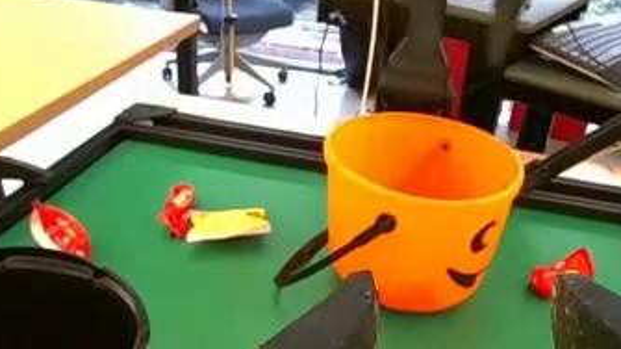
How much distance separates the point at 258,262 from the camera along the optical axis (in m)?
0.587

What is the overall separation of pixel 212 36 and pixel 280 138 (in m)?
2.122

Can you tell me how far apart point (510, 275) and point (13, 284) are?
434 mm

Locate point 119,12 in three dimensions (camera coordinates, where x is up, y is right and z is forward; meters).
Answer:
(0.323, -0.375, 1.275)

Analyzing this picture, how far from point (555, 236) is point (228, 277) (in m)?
0.367

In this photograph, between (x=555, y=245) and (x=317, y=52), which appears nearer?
(x=555, y=245)

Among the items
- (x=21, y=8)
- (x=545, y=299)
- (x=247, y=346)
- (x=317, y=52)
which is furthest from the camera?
(x=317, y=52)

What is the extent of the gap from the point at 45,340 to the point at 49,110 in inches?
20.50

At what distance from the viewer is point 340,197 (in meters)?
0.497

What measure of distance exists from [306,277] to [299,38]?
10.042ft

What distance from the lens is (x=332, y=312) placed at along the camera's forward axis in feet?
0.284

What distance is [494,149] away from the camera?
0.559 meters

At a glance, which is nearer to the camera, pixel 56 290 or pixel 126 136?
pixel 56 290

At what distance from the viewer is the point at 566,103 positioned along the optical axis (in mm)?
963

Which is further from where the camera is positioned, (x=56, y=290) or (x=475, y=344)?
(x=475, y=344)

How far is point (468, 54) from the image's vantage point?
3.328 ft

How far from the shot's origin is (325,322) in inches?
3.29

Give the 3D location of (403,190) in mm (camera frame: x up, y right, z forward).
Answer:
(-17, 98, 617)

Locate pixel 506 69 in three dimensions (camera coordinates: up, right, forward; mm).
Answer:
(181, 340, 1007)

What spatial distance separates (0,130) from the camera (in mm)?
760

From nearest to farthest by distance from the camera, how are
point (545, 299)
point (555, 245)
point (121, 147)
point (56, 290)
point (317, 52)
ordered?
point (56, 290) → point (545, 299) → point (555, 245) → point (121, 147) → point (317, 52)

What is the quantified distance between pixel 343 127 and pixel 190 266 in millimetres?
193

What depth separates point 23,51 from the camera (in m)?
1.013
